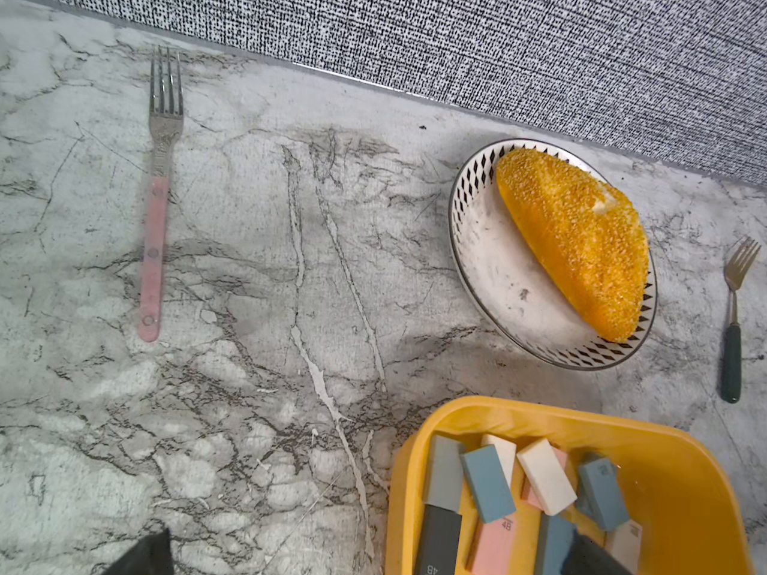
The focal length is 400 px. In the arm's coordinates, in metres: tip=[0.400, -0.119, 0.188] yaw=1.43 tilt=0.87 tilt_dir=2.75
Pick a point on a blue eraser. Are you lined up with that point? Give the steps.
Blue eraser: pixel (483, 467)
Going straight down, the gripper lands at: (278, 513)
Gap right in the picture ≈ 0.133 m
Gap up in the picture ≈ 0.027 m
Picture right, in the arm's axes = (cos(yaw), sin(yaw)) = (cos(1.43), sin(1.43)) = (0.140, 0.990)
Picture up, in the arm's axes = (-sin(yaw), cos(yaw)) = (-0.990, 0.140)
Move = gap right × picture right + gap up × picture up = 0.133 × (0.140, 0.990) + 0.027 × (-0.990, 0.140) = (-0.008, 0.135) m
Goal = tip + move = (0.400, -0.119) + (-0.008, 0.135) = (0.392, 0.016) m
Distance to move = √((-0.008)² + 0.135²) = 0.135 m
Lined up (within 0.02 m)? 0.135 ≥ 0.02, so no
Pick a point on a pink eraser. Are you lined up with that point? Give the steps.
Pink eraser: pixel (491, 553)
Going straight down, the gripper lands at: (278, 513)
Gap right in the picture ≈ 0.140 m
Gap up in the picture ≈ -0.024 m
Picture right, in the arm's axes = (cos(yaw), sin(yaw)) = (cos(1.43), sin(1.43)) = (0.140, 0.990)
Picture up, in the arm's axes = (-sin(yaw), cos(yaw)) = (-0.990, 0.140)
Move = gap right × picture right + gap up × picture up = 0.140 × (0.140, 0.990) + (-0.024) × (-0.990, 0.140) = (0.043, 0.135) m
Goal = tip + move = (0.400, -0.119) + (0.043, 0.135) = (0.443, 0.016) m
Distance to move = √(0.043² + 0.135²) = 0.142 m
Lined up (within 0.02 m)? 0.142 ≥ 0.02, so no
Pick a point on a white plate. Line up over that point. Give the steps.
White plate: pixel (515, 293)
Going straight down, the gripper lands at: (278, 513)
Gap right in the picture ≈ 0.186 m
Gap up in the picture ≈ 0.160 m
Picture right, in the arm's axes = (cos(yaw), sin(yaw)) = (cos(1.43), sin(1.43)) = (0.140, 0.990)
Picture up, in the arm's axes = (-sin(yaw), cos(yaw)) = (-0.990, 0.140)
Move = gap right × picture right + gap up × picture up = 0.186 × (0.140, 0.990) + 0.160 × (-0.990, 0.140) = (-0.132, 0.207) m
Goal = tip + move = (0.400, -0.119) + (-0.132, 0.207) = (0.268, 0.088) m
Distance to move = √((-0.132)² + 0.207²) = 0.246 m
Lined up already (within 0.02 m)? 0.246 ≥ 0.02, so no
